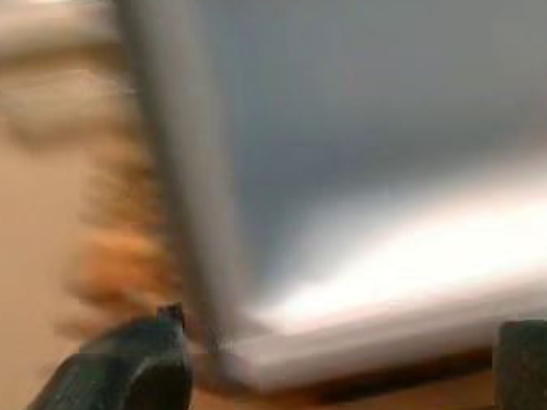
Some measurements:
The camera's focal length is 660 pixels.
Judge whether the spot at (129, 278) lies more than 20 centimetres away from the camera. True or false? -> true
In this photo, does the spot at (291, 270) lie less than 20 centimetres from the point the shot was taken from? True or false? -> false
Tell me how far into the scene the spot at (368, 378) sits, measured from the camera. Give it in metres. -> 0.346 metres
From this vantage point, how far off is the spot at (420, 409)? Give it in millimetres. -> 331 millimetres
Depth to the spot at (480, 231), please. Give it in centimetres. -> 37.7 centimetres
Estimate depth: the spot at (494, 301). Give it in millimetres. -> 333 millimetres
